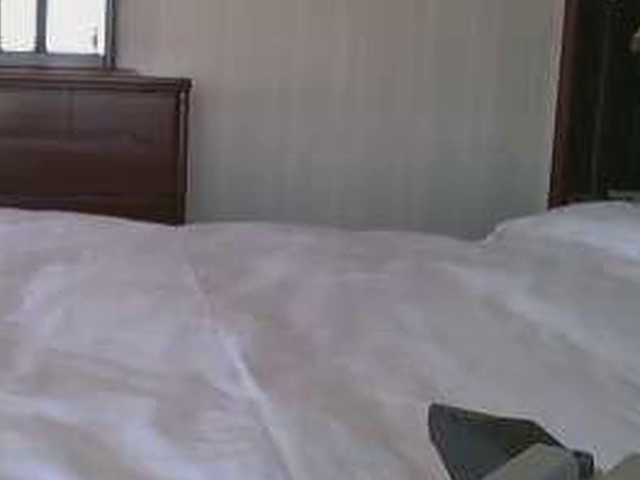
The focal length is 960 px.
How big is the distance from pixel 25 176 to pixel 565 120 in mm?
2136

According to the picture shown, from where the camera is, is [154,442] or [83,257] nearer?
[154,442]

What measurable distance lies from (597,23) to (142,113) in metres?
1.86

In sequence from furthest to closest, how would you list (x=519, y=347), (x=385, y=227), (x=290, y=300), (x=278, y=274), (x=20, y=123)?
(x=385, y=227) > (x=20, y=123) > (x=278, y=274) > (x=290, y=300) > (x=519, y=347)

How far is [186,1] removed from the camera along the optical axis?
11.820ft

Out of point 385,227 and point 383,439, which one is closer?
point 383,439

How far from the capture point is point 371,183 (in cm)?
391.9

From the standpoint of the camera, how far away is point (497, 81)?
13.078 feet

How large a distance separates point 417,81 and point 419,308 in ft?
9.29

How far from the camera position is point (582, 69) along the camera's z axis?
3935 mm

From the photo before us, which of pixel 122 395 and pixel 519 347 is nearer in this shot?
pixel 122 395

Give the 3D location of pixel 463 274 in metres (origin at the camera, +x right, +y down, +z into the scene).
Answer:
(0.194, 0.046, 1.390)

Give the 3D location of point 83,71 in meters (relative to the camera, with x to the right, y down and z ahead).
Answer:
(-0.817, -0.584, 3.244)

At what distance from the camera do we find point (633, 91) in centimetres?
393.9

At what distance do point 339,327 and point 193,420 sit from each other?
34.2cm

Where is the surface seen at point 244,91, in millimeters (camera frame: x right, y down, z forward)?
(-296, -577, 3722)

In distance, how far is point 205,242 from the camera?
1.50m

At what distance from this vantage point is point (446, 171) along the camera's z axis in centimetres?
399.4

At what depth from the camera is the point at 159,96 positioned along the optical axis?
316.7cm

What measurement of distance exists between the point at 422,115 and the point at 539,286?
2694mm

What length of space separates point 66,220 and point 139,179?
5.285ft

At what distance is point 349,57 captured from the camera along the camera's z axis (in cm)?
381.0

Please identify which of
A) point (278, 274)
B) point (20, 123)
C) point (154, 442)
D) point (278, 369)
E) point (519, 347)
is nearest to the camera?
point (154, 442)
